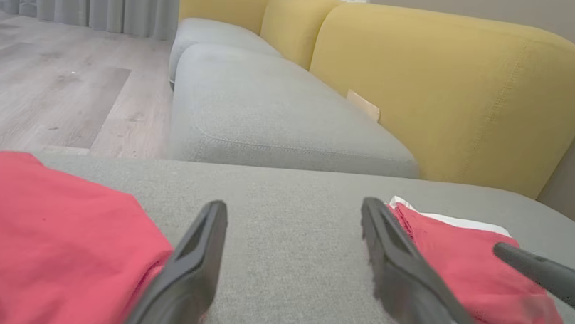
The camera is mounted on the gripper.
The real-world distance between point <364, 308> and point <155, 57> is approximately 2.8 m.
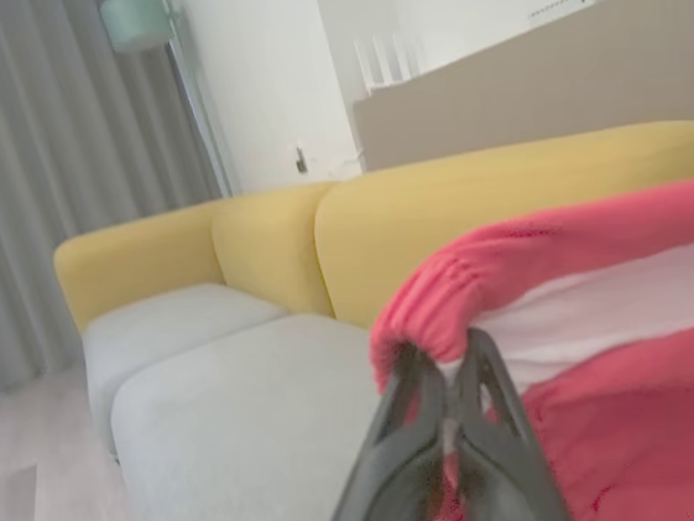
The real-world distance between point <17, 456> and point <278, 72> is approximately 1.7 m.
